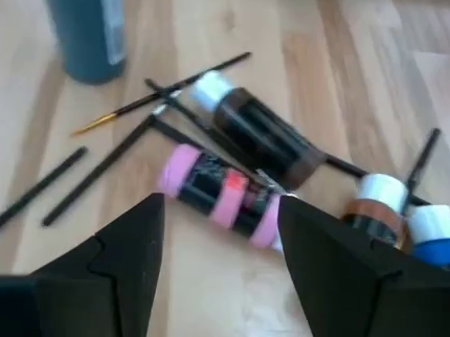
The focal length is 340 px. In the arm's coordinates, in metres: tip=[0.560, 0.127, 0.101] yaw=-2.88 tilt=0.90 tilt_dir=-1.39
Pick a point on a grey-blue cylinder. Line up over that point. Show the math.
Grey-blue cylinder: pixel (82, 13)
Going straight down, the gripper lands at: (188, 274)
Gap right in the picture ≈ -0.073 m
Gap up in the picture ≈ 0.134 m
Picture right, in the arm's axes = (cos(yaw), sin(yaw)) = (cos(-2.88), sin(-2.88)) = (-0.966, -0.259)
Picture up, in the arm's axes = (-sin(yaw), cos(yaw)) = (0.259, -0.966)
Move = gap right × picture right + gap up × picture up = -0.073 × (-0.966, -0.259) + 0.134 × (0.259, -0.966) = (0.105, -0.111) m
New position = tip + move = (0.560, 0.127) + (0.105, -0.111) = (0.665, 0.016) m
Distance to move = √(0.105² + (-0.111)²) = 0.153 m
Lined up before the move (within 0.02 m)? 0.153 ≥ 0.02, so no
